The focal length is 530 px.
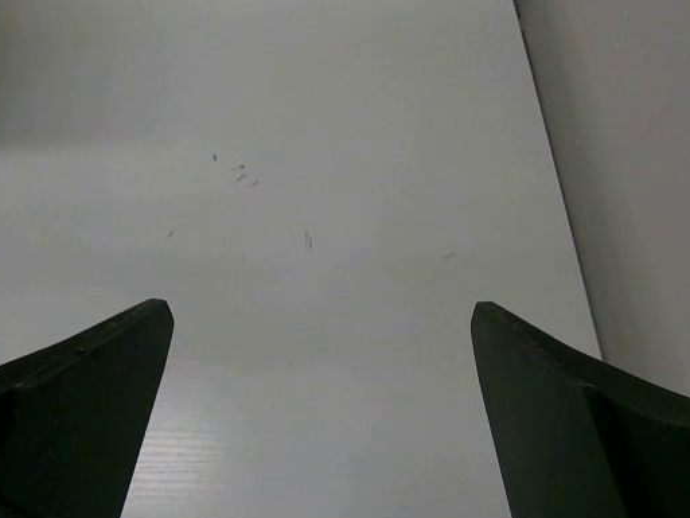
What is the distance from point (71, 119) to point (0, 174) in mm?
81

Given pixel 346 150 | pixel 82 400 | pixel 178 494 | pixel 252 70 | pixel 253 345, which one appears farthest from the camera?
pixel 252 70

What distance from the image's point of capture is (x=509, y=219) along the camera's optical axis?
1.549 feet

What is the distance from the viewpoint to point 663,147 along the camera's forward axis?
1.284ft

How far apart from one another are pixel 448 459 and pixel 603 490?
331mm

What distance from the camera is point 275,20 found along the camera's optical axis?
56.2 cm

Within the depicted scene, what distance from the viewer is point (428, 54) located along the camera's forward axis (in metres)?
0.552

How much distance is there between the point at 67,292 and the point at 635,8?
51.1cm

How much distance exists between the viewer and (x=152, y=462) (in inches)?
14.75

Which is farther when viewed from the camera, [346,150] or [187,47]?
[187,47]

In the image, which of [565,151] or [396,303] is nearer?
[396,303]

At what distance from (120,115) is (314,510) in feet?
1.283

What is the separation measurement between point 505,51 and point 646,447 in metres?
0.567

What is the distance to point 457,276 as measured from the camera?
0.447 metres

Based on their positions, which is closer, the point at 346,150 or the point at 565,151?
the point at 346,150

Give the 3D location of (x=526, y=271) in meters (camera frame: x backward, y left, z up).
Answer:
(-0.452, -0.155, -0.010)

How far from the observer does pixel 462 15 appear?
0.580m

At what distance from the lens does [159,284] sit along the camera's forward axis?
43.0 cm

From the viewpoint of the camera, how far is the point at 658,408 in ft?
0.246

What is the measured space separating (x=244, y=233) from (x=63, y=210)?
160 millimetres

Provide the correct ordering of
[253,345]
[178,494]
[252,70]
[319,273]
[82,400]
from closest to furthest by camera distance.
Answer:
1. [82,400]
2. [178,494]
3. [253,345]
4. [319,273]
5. [252,70]

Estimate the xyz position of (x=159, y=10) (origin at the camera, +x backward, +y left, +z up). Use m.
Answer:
(-0.561, 0.202, 0.271)

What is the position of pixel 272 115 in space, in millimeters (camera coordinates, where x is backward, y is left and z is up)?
(-507, 70, 140)
